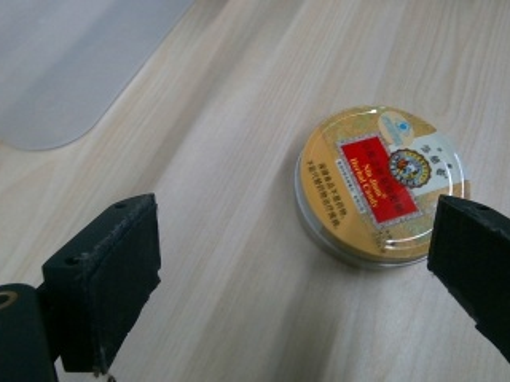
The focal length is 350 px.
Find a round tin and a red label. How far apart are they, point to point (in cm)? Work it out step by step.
Round tin: at (378, 166), depth ≈ 14.3 cm
Red label: at (389, 201), depth ≈ 13.6 cm
Gap across the image ≈ 1.4 cm
Depth gap = 14.3 - 13.6 = 0.7 cm
Distance = sqrt(gap across the image^2 + depth gap^2) = sqrt(1.4^2 + 0.7^2) = 1.6 cm
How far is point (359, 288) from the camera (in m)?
0.145
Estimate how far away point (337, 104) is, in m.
0.185
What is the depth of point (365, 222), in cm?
13.2
